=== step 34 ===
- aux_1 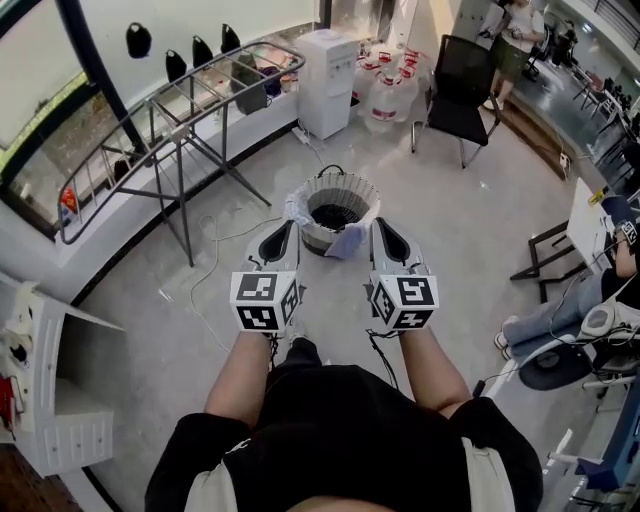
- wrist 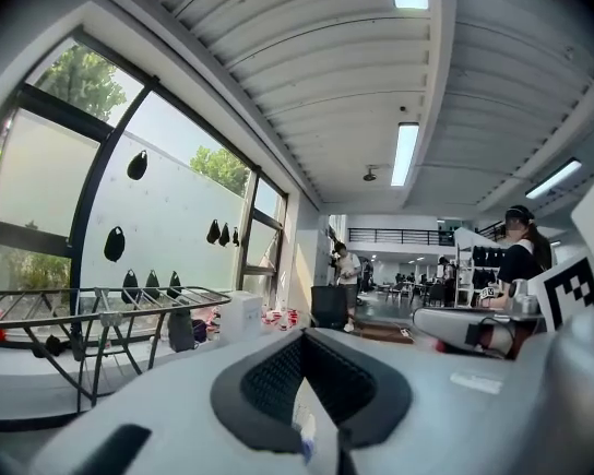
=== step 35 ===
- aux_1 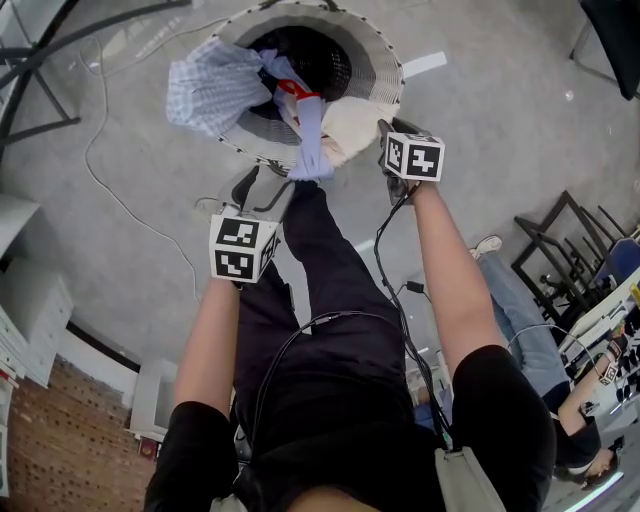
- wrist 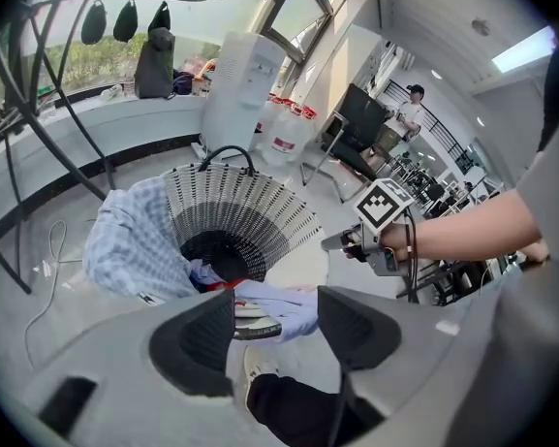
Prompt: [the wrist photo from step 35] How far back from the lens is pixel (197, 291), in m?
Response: 0.42 m

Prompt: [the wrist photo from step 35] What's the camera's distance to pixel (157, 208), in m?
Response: 0.25 m

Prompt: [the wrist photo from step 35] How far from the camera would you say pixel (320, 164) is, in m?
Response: 1.10 m

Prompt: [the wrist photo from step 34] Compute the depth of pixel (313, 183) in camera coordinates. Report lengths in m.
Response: 3.24 m

